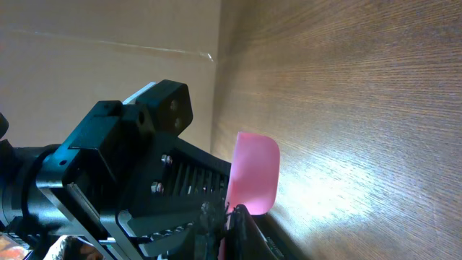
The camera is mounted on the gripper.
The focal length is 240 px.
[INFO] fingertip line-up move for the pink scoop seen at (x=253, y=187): Right by 0.011 m; up by 0.004 m
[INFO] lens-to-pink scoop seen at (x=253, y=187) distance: 0.105 m
